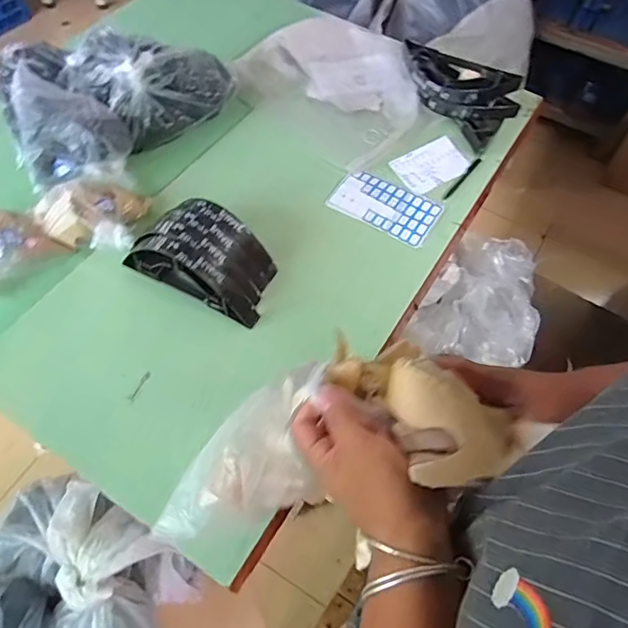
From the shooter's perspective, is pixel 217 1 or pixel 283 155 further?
pixel 217 1

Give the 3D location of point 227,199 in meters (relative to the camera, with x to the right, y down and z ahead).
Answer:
(-0.165, -0.218, 0.941)

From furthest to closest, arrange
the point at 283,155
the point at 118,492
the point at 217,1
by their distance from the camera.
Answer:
the point at 217,1
the point at 283,155
the point at 118,492

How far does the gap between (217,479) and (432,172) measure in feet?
2.47

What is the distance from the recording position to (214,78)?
3.241 ft

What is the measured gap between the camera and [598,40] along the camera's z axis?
68.88 inches

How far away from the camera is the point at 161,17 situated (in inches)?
53.64

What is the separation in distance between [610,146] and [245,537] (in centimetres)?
212.9

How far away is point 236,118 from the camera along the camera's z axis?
1075mm

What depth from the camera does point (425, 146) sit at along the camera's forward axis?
3.410ft

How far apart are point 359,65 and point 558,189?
1.21 metres

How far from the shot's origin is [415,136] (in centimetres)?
105.2

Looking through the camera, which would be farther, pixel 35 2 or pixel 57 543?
pixel 35 2

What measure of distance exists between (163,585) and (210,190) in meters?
0.94

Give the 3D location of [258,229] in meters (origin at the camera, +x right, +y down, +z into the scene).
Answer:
(-0.103, -0.159, 0.921)

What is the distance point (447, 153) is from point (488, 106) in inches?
5.06

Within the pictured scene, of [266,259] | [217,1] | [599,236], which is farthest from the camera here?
[599,236]

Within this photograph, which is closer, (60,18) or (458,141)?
(458,141)

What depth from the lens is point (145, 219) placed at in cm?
88.2

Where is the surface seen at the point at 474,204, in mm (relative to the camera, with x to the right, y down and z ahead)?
(320, -217, 977)

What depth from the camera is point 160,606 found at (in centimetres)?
116.1

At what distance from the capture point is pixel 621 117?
75.88 inches

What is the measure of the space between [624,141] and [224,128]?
1.57 m
